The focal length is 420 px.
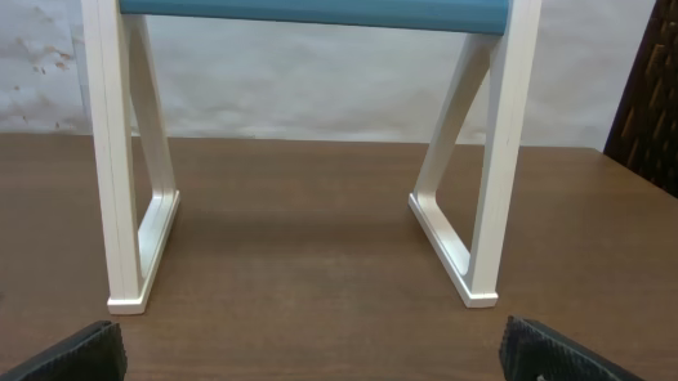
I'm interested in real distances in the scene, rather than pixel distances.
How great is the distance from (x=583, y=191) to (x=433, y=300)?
334 mm

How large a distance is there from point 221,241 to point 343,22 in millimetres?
233

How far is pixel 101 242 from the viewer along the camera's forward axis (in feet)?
1.257

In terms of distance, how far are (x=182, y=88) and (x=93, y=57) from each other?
32.4 centimetres

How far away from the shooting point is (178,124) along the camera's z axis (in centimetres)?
59.5

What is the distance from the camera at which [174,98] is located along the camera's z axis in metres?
0.578

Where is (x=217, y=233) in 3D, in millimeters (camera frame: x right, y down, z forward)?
(-122, 43, 414)

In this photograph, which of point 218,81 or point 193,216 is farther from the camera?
point 218,81

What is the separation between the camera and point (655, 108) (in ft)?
2.358

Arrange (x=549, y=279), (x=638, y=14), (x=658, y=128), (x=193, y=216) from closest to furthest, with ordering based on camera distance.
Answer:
(x=549, y=279) → (x=193, y=216) → (x=638, y=14) → (x=658, y=128)

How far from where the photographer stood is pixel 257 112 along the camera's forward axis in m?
0.605

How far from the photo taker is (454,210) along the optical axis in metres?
0.500

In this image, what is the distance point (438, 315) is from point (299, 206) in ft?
0.640

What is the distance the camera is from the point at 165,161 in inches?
16.04

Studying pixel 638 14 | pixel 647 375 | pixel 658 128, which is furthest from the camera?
pixel 658 128

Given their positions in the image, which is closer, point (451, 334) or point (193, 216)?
point (451, 334)

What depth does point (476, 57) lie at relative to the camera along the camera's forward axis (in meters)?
0.353

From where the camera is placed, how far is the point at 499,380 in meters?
0.302

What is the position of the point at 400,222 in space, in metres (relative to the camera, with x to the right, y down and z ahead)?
(0.066, 0.035, 0.466)

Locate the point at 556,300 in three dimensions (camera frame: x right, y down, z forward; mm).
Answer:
(191, 97, 381)

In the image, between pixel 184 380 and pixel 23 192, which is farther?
pixel 23 192

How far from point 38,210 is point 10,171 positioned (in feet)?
0.346

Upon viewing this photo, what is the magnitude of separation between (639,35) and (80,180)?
80.1 centimetres
